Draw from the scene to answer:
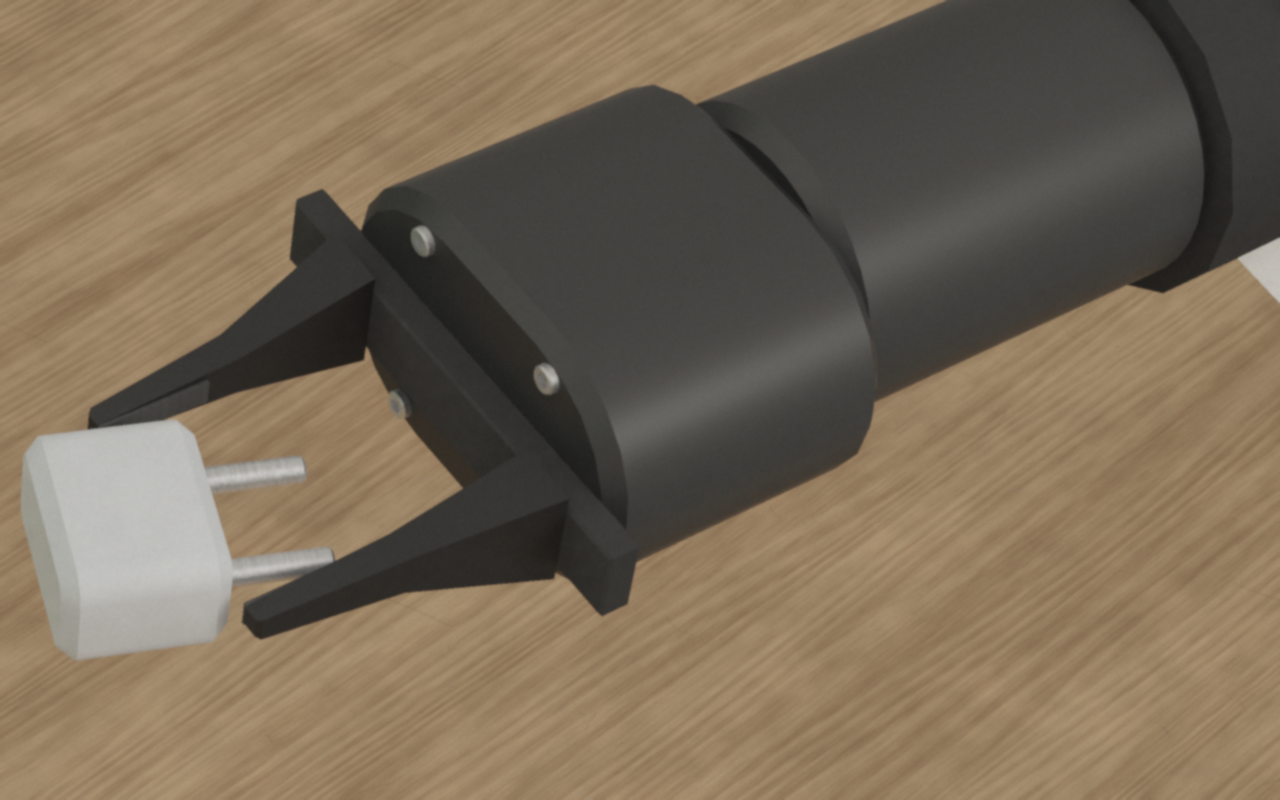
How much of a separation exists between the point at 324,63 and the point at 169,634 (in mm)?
2074

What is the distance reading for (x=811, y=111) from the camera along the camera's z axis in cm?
74.3

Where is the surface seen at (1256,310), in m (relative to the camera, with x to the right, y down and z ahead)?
(0.349, -0.051, 2.582)

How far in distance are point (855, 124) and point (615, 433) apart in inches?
2.92

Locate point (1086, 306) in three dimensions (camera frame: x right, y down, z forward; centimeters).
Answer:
(25.3, -5.3, 258.4)

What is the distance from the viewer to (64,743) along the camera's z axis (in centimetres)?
232.4

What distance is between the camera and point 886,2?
9.176ft

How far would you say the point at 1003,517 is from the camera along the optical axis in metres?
2.454

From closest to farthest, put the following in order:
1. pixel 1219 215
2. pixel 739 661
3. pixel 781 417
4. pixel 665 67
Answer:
pixel 781 417
pixel 1219 215
pixel 739 661
pixel 665 67

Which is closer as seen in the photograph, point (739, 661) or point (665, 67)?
point (739, 661)

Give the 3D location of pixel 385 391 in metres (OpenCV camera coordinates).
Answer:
(-0.141, -0.005, 2.527)

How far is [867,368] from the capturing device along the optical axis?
0.729 metres

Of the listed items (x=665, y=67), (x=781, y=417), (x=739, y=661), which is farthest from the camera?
(x=665, y=67)

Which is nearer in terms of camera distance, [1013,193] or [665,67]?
[1013,193]

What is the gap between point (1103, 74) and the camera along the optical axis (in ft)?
2.498

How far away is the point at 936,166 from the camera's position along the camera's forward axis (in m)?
0.743

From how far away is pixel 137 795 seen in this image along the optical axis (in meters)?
2.297

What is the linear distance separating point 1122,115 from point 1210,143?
0.020 meters

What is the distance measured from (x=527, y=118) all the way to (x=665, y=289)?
2.001 meters

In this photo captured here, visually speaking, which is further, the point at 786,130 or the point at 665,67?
the point at 665,67

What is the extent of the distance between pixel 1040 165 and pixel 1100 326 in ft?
6.003

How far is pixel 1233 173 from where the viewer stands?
77.1 centimetres

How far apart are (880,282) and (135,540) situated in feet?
0.432
